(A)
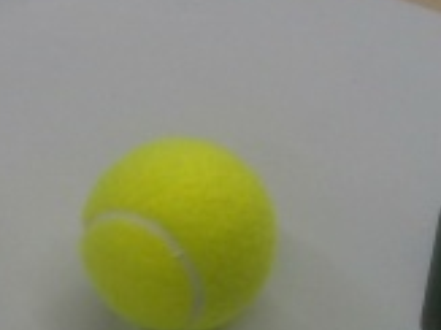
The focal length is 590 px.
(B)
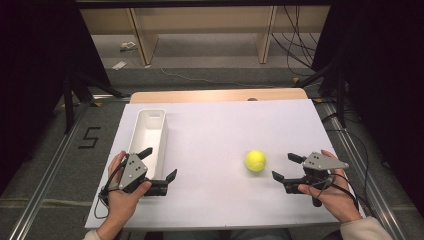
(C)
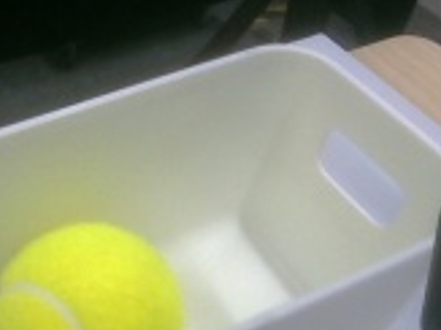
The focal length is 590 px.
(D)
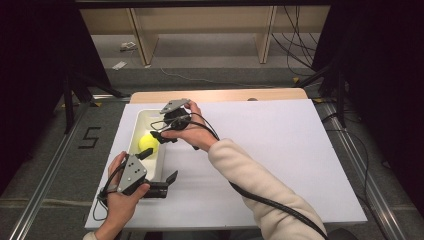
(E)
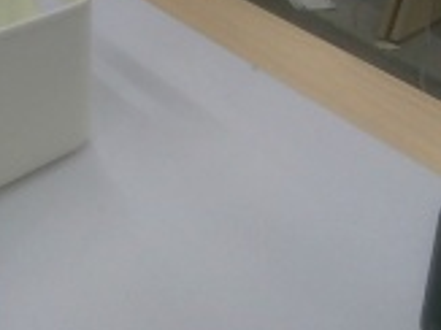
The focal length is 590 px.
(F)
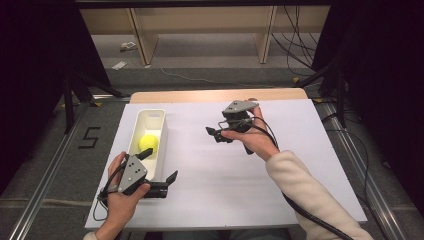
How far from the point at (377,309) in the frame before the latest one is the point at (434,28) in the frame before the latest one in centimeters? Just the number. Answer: 174.6
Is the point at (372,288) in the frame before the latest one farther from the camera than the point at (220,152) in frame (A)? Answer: yes
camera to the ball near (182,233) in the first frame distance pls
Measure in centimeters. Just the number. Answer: 17.4
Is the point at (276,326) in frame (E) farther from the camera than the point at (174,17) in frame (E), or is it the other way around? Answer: point at (174,17) in frame (E)
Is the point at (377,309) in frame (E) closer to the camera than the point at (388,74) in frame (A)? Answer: yes
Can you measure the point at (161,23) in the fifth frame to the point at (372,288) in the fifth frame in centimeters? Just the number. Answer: 26.1
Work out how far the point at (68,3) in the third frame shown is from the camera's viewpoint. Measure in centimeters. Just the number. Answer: 112.7
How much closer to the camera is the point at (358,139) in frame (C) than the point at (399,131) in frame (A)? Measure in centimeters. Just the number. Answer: 9.8
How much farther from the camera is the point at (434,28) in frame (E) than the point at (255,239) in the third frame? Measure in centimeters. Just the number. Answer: 158.9
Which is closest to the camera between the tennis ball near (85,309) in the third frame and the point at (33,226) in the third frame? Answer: tennis ball near (85,309) in the third frame
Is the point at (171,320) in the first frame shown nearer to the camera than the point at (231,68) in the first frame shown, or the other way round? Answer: point at (171,320) in the first frame shown
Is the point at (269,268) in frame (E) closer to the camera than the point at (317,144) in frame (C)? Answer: no
